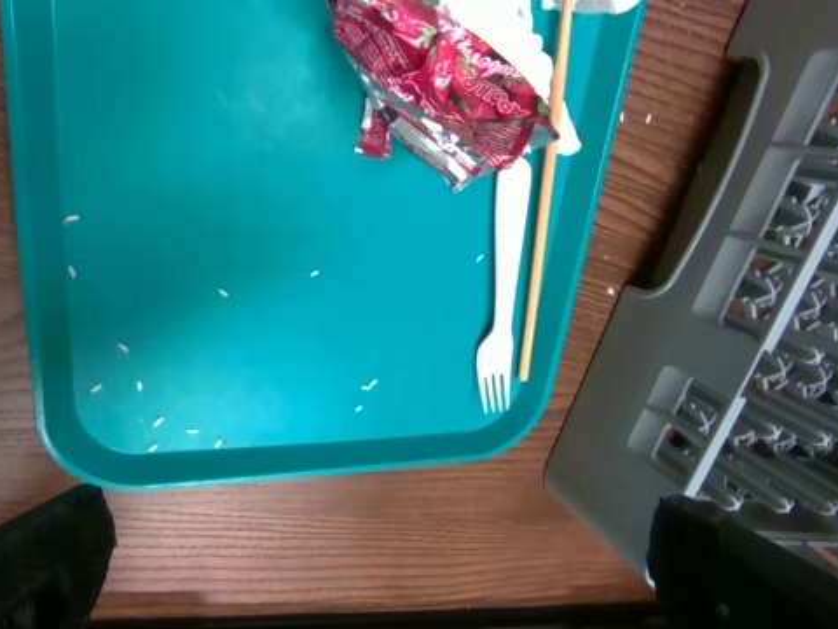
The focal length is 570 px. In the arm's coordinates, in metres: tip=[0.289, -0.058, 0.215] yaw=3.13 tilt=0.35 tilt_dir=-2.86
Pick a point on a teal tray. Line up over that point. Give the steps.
Teal tray: at (184, 98)
Where the gripper would land: (240, 238)
Offset right in the picture ≈ -0.020 m
Offset up in the picture ≈ 0.067 m
Picture right, in the arm's axes = (cos(yaw), sin(yaw)) = (cos(3.13), sin(3.13)) = (-1.000, 0.012)
Picture up, in the arm's axes = (-sin(yaw), cos(yaw)) = (-0.012, -1.000)
Move = offset right · picture right + offset up · picture up = -0.020 · (-1.000, 0.012) + 0.067 · (-0.012, -1.000) = (0.019, -0.067) m
New position = tip + move = (0.289, -0.058) + (0.019, -0.067) = (0.308, -0.125) m
Distance to move = √(0.019² + (-0.067)²) = 0.070 m
Already lined up (within 0.02 m)? 0.070 ≥ 0.02, so no
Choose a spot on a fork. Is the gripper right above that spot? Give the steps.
Fork: at (507, 212)
Where the gripper would land: (240, 238)
Offset right in the picture ≈ 0.151 m
Offset up in the picture ≈ 0.008 m
Picture right, in the arm's axes = (cos(yaw), sin(yaw)) = (cos(3.13), sin(3.13)) = (-1.000, 0.012)
Picture up, in the arm's axes = (-sin(yaw), cos(yaw)) = (-0.012, -1.000)
Move = offset right · picture right + offset up · picture up = 0.151 · (-1.000, 0.012) + 0.008 · (-0.012, -1.000) = (-0.151, -0.006) m
New position = tip + move = (0.289, -0.058) + (-0.151, -0.006) = (0.138, -0.064) m
Distance to move = √((-0.151)² + (-0.006)²) = 0.151 m
Lined up (within 0.02 m)? 0.151 ≥ 0.02, so no
